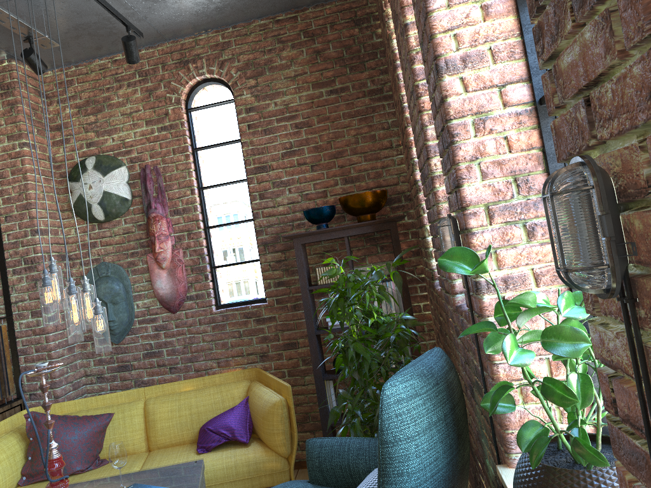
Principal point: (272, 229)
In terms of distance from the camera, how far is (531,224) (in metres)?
1.60

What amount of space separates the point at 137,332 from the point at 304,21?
265cm

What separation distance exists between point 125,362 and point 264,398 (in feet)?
4.35

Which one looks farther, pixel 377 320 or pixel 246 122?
pixel 246 122

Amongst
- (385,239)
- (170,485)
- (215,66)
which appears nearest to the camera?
(170,485)

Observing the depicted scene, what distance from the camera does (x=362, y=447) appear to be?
243 cm

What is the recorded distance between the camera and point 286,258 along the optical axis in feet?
13.5

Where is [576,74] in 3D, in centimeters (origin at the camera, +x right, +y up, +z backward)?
(34, 17, -63)

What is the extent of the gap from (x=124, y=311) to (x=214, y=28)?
2.25 m

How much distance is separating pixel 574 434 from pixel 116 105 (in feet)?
13.2

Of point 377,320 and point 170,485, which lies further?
point 377,320

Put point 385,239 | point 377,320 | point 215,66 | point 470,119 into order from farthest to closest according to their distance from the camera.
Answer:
1. point 215,66
2. point 385,239
3. point 377,320
4. point 470,119

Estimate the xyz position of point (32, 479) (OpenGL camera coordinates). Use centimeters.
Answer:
(-150, -156, -350)

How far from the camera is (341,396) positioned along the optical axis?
2.91 metres

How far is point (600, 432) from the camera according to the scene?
1.07m

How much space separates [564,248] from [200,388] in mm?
3698

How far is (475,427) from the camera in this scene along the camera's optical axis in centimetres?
230

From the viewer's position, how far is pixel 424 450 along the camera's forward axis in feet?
5.61

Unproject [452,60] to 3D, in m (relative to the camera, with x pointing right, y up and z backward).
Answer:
(0.53, 0.50, -1.65)

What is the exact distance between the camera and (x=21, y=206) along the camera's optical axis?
412 cm

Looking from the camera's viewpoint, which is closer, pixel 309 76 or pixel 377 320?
pixel 377 320

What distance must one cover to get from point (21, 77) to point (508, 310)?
4102mm

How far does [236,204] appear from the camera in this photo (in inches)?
170
